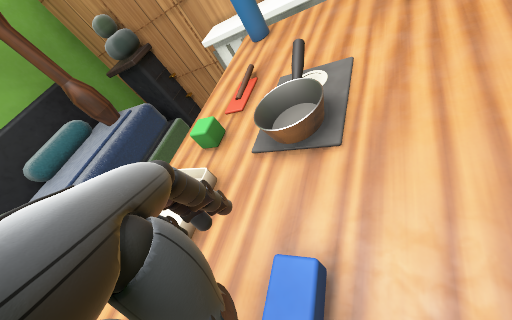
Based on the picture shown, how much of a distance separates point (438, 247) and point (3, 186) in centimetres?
247.3

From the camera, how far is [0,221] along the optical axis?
0.060 m

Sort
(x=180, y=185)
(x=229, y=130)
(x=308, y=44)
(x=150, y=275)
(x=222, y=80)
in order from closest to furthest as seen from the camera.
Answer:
(x=150, y=275), (x=180, y=185), (x=229, y=130), (x=308, y=44), (x=222, y=80)

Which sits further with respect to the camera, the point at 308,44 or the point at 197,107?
the point at 197,107

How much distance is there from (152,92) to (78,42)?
1.108 meters

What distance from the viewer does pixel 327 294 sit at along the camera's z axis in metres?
0.240

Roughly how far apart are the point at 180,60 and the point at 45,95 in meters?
1.178

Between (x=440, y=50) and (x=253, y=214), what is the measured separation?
0.380 metres

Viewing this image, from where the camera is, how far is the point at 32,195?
5.977 feet

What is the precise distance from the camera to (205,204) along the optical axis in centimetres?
17.0

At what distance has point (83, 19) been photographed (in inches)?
67.88

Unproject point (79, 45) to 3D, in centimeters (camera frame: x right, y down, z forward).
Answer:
(-168.5, -109.3, 225.9)

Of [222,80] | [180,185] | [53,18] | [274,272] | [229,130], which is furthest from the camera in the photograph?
[53,18]

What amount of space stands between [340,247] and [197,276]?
0.218m

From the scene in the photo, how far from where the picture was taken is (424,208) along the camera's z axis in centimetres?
24.4

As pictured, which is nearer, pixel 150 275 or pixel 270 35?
pixel 150 275

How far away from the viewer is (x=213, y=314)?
8.9cm

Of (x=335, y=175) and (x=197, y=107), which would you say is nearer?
(x=335, y=175)

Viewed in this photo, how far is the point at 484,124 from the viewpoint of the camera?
0.872ft

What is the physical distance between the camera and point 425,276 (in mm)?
212

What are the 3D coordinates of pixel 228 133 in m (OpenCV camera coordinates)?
(-0.060, -0.058, 0.517)

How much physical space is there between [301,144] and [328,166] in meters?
0.061

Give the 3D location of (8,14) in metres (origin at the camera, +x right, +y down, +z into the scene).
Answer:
(-1.954, -1.149, 1.868)
